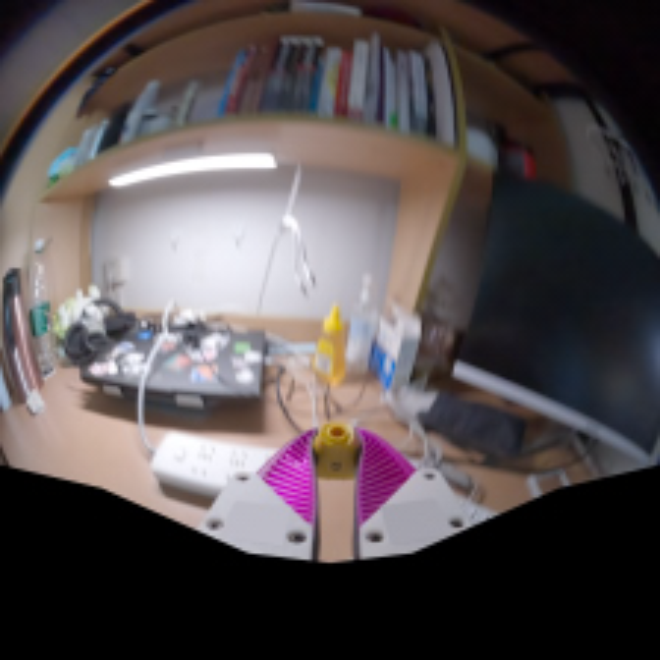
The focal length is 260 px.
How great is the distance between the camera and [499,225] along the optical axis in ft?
1.028

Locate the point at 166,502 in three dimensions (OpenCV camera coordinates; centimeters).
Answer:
(-18.9, 19.9, 19.4)

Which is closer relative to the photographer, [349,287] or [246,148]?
[246,148]

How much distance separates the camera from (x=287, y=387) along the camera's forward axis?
0.472 metres

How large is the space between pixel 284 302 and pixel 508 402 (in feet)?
2.203

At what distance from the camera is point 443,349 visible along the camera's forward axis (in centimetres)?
52.0

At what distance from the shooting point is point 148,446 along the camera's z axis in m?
0.244

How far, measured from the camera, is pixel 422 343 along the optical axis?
0.512 m

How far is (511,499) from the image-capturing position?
0.227 metres

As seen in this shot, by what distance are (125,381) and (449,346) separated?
0.620m

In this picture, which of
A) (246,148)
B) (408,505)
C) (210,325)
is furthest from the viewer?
(210,325)

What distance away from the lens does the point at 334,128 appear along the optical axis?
28.5cm

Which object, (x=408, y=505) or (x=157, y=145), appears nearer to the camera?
(x=408, y=505)

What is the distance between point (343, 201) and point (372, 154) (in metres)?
0.301

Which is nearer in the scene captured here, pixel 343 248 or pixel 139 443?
pixel 139 443

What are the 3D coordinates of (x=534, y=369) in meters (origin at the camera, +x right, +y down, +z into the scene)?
(0.315, 0.062, 0.299)

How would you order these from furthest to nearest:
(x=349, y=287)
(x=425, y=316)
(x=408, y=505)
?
(x=349, y=287)
(x=425, y=316)
(x=408, y=505)

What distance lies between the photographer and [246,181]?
616 mm

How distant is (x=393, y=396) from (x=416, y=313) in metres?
0.165

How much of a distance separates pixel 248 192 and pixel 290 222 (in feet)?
1.141

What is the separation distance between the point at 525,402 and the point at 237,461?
0.426m

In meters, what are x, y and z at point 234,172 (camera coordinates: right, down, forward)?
(-0.276, -0.449, 0.600)

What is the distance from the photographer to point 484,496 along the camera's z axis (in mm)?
245
